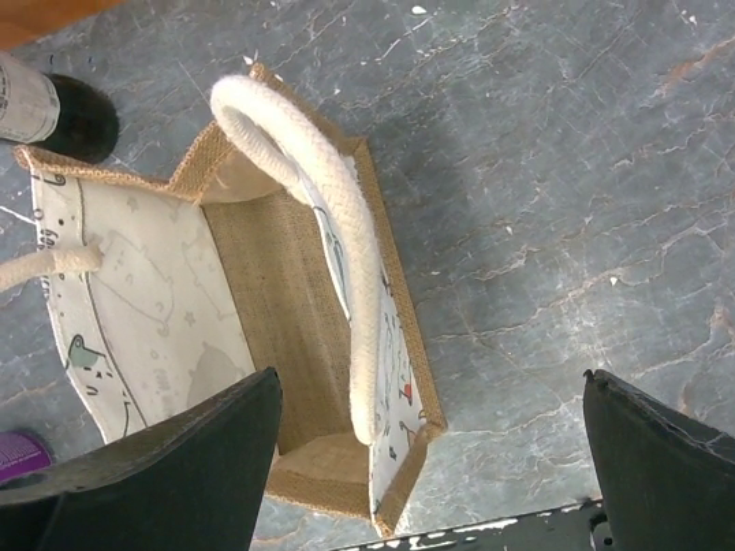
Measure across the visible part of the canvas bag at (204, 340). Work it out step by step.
Real size: about 20.7 cm
Edges: (73, 386), (401, 272)
Apparent size = sqrt((401 - 73)^2 + (386 - 272)^2) = 347 px
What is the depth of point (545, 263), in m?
0.369
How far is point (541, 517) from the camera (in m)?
0.390
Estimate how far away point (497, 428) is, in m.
0.387
